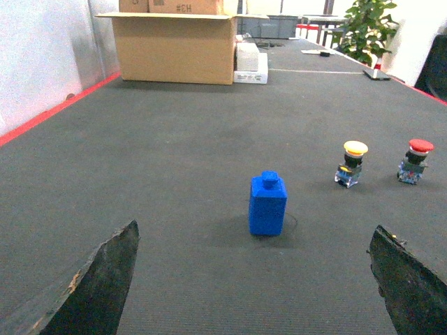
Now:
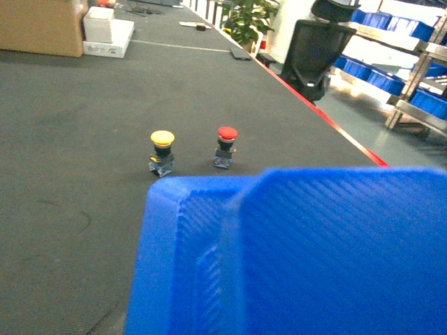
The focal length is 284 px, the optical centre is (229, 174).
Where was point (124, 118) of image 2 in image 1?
[289, 133]
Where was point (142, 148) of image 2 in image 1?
[319, 159]
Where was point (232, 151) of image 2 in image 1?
[424, 165]
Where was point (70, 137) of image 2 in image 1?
[250, 148]
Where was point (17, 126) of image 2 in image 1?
[206, 139]
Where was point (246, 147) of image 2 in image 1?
[426, 163]
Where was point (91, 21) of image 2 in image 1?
[242, 53]
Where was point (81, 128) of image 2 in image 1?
[256, 141]
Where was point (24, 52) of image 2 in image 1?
[190, 83]
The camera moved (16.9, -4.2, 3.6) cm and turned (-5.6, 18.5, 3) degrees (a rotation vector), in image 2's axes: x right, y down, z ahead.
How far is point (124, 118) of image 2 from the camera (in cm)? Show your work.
In image 1: (289, 133)
Lens distortion: small
Corrected for the turn = (289, 133) rotated by (5.6, -18.5, -3) degrees = (194, 104)
Shift in x = 194 - 124 = 70 px
Pixels from centre = 194 - 229 = -35 px
Depth = (focal length * move right - pixels from centre * move ahead) / shift = (284 * 16.9 - (-35) * 3.6) / 70 = (4799.6 - (-126)) / 70 = 4925.6 / 70 = 70.4 cm
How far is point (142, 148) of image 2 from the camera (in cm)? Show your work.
In image 1: (319, 159)
Lens distortion: small
Corrected for the turn = (319, 159) rotated by (5.6, -18.5, -3) degrees = (223, 130)
Shift in x = 223 - 142 = 81 px
Pixels from centre = 223 - 229 = -6 px
Depth = (focal length * move right - pixels from centre * move ahead) / shift = (284 * 16.9 - (-6) * 3.6) / 81 = (4799.6 - (-21.6)) / 81 = 4821.2 / 81 = 59.5 cm
